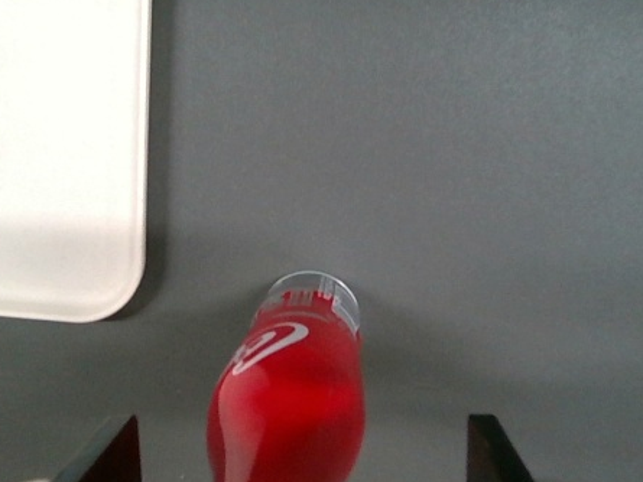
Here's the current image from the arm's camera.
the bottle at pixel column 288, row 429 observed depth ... 143 mm
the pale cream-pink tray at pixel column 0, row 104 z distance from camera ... 267 mm
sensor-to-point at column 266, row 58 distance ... 262 mm
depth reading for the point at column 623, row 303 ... 282 mm
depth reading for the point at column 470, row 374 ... 289 mm
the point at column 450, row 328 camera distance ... 285 mm
